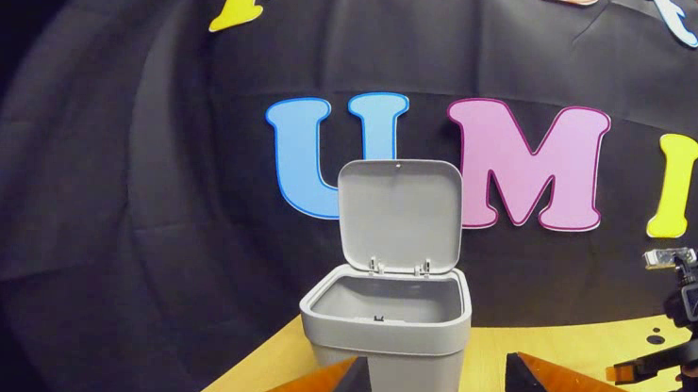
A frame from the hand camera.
Q1. Give me the depth of the surface at (624, 228). Tell me briefly.
A1. The depth of the surface at (624, 228) is 0.473 metres.

Q2. Would you say the surface at (402, 122) or the surface at (373, 292) is farther from the camera? Use a full sentence.
A2. Between the surface at (402, 122) and the surface at (373, 292), the greater distance from the camera belongs to the surface at (402, 122).

Q3. The surface at (652, 273): less than 1 metre from camera? Yes or no?
A3. yes

Q4. Tell me the distance from the viewpoint to the surface at (600, 167). Use a full sentence.
A4. Relative to the camera, the surface at (600, 167) sits at a depth of 0.482 metres.

Q5. Checking: how far is the surface at (446, 41) from my camera right now? Use a full sentence.
A5. From the viewpoint of this photo, the surface at (446, 41) is 0.564 metres away.

